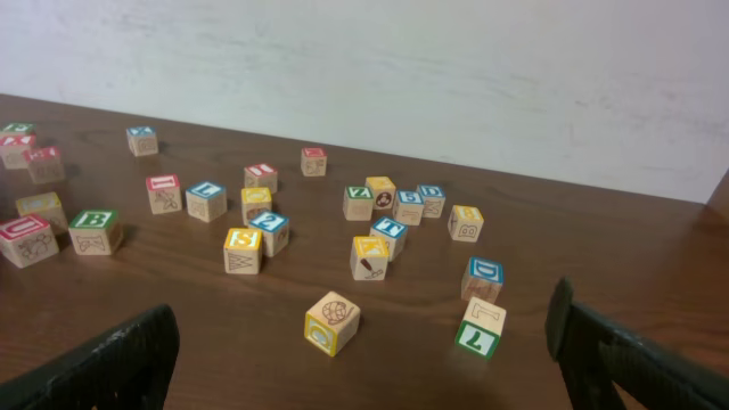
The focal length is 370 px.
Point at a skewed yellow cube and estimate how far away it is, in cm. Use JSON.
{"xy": [333, 314], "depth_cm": 27.1}
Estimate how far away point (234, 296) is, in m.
0.313
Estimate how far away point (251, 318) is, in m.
0.296
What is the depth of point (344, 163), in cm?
57.0
